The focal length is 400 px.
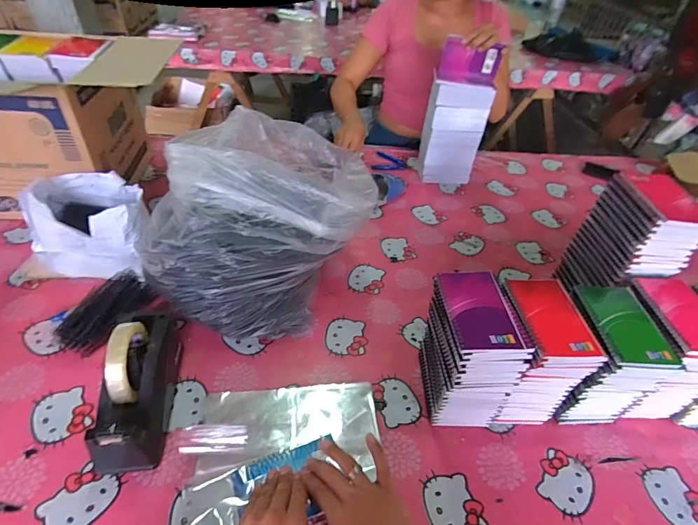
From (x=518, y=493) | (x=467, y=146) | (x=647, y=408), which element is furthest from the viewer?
(x=467, y=146)

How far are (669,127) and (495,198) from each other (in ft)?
5.042

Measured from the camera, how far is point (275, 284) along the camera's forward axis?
0.683 metres

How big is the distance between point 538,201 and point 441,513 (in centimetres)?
89.3

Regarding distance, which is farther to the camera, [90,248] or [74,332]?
[90,248]

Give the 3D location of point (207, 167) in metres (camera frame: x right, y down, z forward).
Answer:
(-0.215, -0.144, 0.607)

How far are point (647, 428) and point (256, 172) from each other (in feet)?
2.466

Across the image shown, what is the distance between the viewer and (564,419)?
0.634 m

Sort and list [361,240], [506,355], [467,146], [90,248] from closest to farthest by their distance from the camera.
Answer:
[506,355], [90,248], [361,240], [467,146]

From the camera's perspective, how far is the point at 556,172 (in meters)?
1.283

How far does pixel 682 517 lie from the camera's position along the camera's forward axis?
557mm

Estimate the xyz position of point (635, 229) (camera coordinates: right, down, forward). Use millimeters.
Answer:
(439, -50, 611)

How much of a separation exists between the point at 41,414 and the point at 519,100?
8.513 feet

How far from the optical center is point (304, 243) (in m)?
0.647

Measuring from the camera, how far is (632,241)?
616 mm

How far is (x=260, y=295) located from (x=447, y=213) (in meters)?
0.583

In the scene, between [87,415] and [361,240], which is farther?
[361,240]

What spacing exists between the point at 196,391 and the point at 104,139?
23.36 inches

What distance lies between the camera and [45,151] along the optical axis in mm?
793

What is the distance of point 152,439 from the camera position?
0.528 m

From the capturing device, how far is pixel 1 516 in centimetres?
48.5

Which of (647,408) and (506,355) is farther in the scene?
(647,408)

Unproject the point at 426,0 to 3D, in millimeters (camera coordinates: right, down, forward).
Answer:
(223, -752, 1147)
